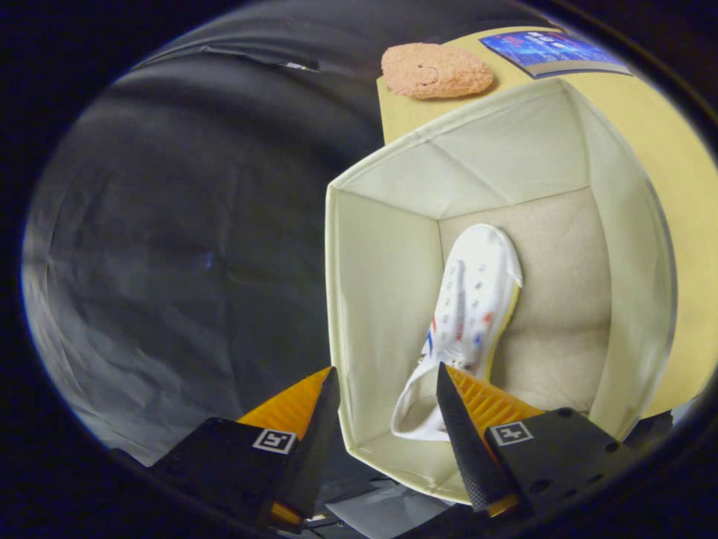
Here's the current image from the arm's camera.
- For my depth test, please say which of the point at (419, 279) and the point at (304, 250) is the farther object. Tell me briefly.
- The point at (304, 250) is farther.
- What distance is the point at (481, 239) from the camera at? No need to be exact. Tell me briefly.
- Its depth is about 9 in.
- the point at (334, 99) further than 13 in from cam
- Yes.
